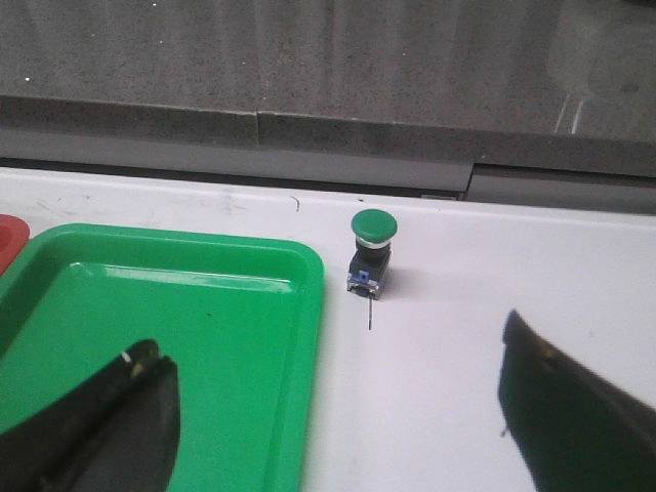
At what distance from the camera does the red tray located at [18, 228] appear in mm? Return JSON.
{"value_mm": 459}

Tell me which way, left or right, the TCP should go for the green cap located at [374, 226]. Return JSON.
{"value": "right"}

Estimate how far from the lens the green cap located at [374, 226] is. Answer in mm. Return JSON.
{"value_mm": 409}

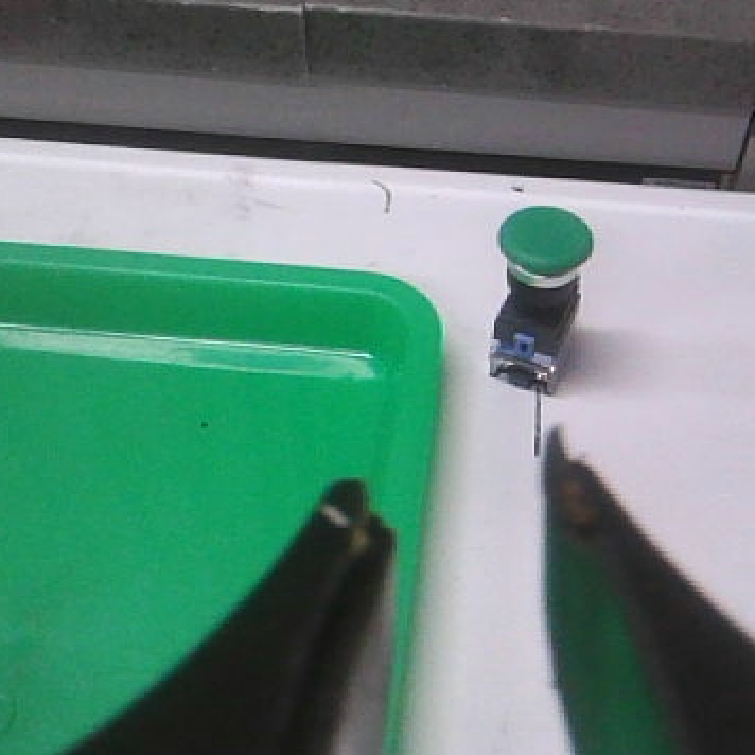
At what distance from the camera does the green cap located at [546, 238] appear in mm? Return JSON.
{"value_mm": 411}

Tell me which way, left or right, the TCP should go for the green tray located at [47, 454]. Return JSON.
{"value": "left"}

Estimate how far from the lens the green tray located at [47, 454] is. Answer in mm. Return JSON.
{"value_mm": 414}

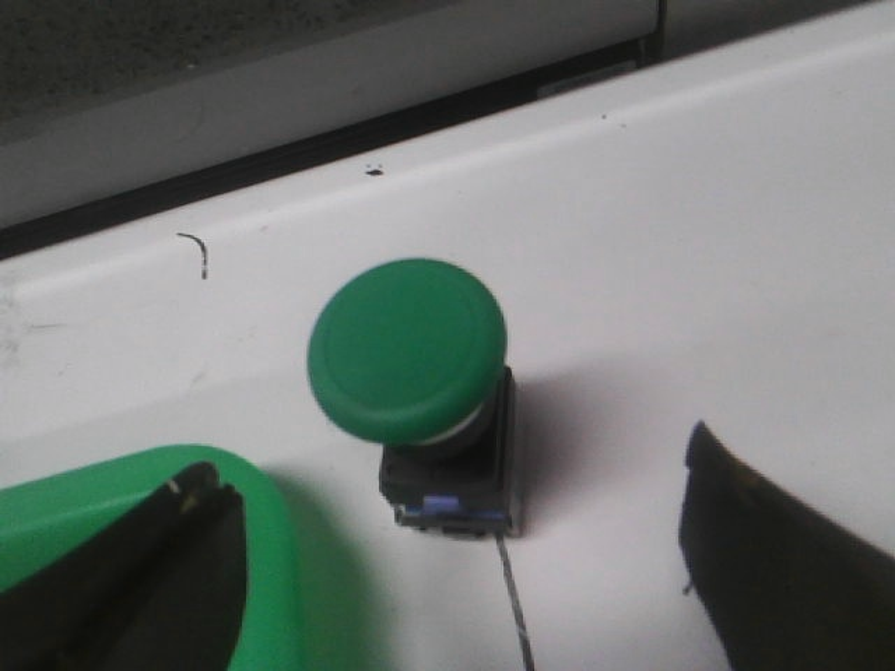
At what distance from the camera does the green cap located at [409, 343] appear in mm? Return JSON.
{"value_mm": 126}

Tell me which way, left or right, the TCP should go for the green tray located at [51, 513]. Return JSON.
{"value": "left"}

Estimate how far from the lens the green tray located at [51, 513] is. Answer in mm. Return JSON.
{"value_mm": 167}

